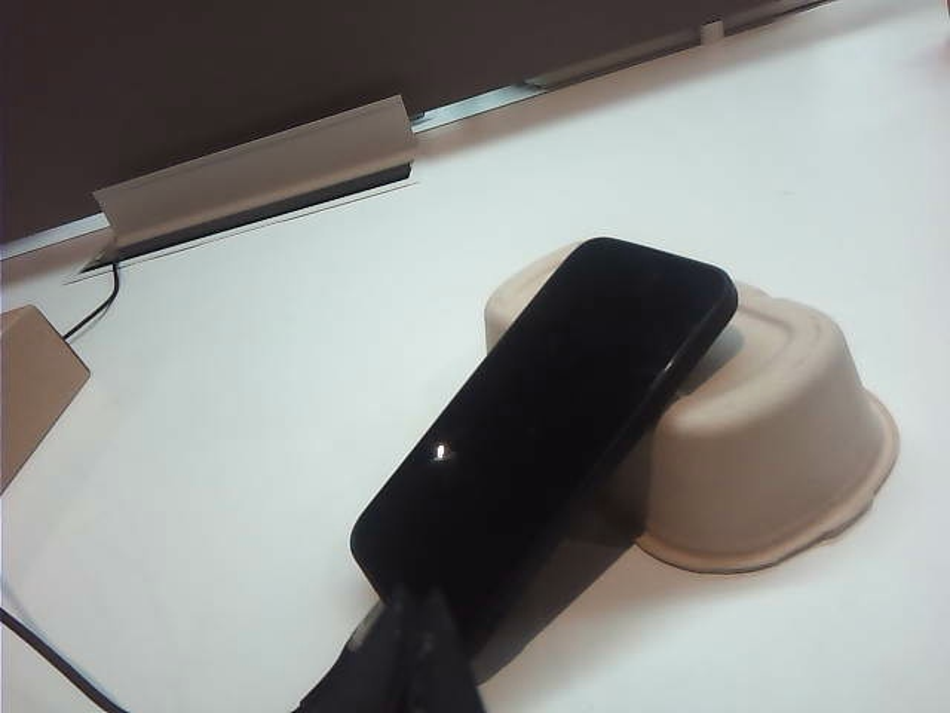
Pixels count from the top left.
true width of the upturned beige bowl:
74 millimetres.
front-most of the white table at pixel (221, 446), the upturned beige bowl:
The upturned beige bowl.
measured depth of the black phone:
232 millimetres.
